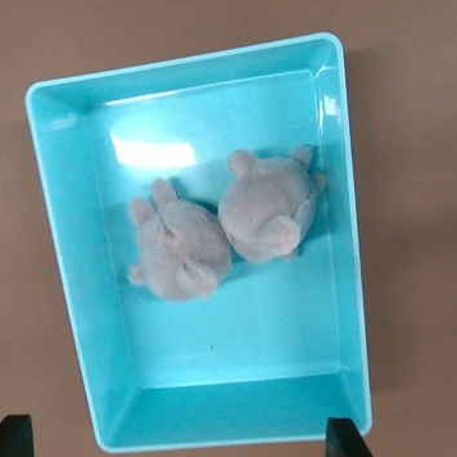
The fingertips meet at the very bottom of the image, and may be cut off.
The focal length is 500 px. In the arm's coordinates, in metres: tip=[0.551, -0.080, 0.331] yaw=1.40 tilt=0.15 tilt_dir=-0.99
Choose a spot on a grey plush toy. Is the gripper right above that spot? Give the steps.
Grey plush toy: pixel (185, 262)
Where the gripper would land: (238, 255)
Error right in the picture ≈ -0.041 m
Error up in the picture ≈ 0.007 m
Picture right, in the arm's axes = (cos(yaw), sin(yaw)) = (cos(1.40), sin(1.40)) = (0.170, 0.985)
Picture up, in the arm's axes = (-sin(yaw), cos(yaw)) = (-0.985, 0.170)
Move = error right × picture right + error up × picture up = -0.041 × (0.170, 0.985) + 0.007 × (-0.985, 0.170) = (-0.014, -0.039) m
New position = tip + move = (0.551, -0.080) + (-0.014, -0.039) = (0.537, -0.119) m
Distance to move = √((-0.014)² + (-0.039)²) = 0.041 m
Lined up (within 0.02 m)? 0.041 ≥ 0.02, so no
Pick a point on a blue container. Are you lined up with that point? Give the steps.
Blue container: pixel (248, 365)
Where the gripper would land: (238, 255)
Error right in the picture ≈ 0.009 m
Error up in the picture ≈ -0.119 m
Picture right, in the arm's axes = (cos(yaw), sin(yaw)) = (cos(1.40), sin(1.40)) = (0.170, 0.985)
Picture up, in the arm's axes = (-sin(yaw), cos(yaw)) = (-0.985, 0.170)
Move = error right × picture right + error up × picture up = 0.009 × (0.170, 0.985) + (-0.119) × (-0.985, 0.170) = (0.119, -0.011) m
New position = tip + move = (0.551, -0.080) + (0.119, -0.011) = (0.670, -0.091) m
Distance to move = √(0.119² + (-0.011)²) = 0.120 m
Lined up (within 0.02 m)? 0.120 ≥ 0.02, so no
